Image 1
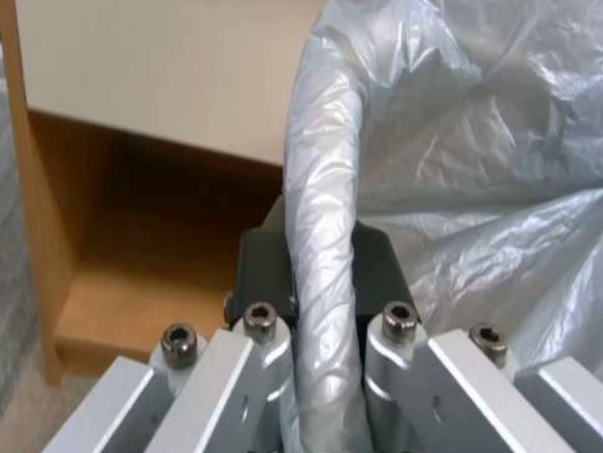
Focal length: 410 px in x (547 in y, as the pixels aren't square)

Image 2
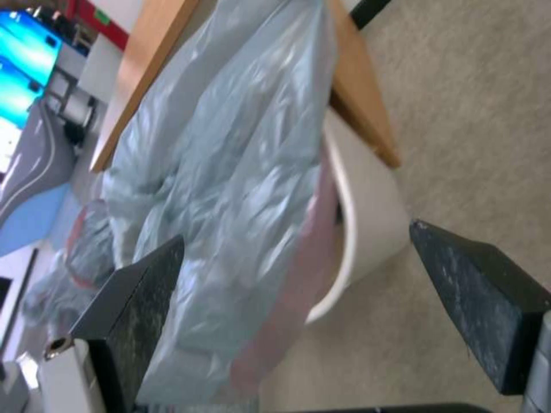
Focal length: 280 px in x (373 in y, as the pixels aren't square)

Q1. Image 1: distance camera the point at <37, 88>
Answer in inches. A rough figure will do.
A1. approximately 11 in

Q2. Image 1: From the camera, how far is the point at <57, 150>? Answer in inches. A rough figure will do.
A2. approximately 14 in

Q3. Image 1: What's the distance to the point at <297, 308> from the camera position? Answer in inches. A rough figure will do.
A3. approximately 4 in

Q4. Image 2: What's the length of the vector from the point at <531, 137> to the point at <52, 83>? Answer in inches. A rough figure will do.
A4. approximately 244 in

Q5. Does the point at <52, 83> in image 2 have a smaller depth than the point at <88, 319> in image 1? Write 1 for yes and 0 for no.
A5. 0

